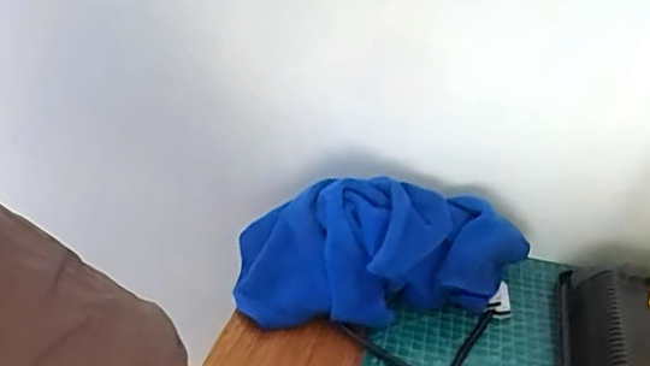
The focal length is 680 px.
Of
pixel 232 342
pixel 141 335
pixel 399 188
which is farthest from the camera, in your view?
pixel 399 188

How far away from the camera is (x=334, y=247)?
53.4cm

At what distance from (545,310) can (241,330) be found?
0.880 feet

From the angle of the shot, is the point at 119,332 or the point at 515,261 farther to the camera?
the point at 515,261

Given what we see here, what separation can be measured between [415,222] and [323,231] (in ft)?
0.250

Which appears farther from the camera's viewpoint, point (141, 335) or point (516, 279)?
point (516, 279)

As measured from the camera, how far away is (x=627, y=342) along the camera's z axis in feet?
1.753

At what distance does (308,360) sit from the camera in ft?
1.700

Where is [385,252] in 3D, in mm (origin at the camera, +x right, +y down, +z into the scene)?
(50, 57, 556)

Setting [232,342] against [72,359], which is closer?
[72,359]

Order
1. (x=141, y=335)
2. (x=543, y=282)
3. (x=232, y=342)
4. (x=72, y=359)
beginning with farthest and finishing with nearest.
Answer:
(x=543, y=282) > (x=232, y=342) > (x=141, y=335) > (x=72, y=359)

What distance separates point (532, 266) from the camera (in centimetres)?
65.3

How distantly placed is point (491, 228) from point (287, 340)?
0.191m

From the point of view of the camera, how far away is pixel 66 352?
288 millimetres

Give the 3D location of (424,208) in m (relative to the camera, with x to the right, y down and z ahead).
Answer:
(0.082, 0.021, 0.556)

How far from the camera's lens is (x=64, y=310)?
293 millimetres

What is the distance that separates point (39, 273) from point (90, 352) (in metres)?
0.042

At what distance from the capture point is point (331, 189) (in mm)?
559

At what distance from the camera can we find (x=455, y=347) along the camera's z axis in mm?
541

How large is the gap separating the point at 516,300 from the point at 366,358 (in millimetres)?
164

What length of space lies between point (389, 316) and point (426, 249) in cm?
6.3

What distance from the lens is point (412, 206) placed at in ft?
1.830

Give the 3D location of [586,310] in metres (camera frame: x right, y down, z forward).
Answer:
(0.221, 0.107, 0.570)
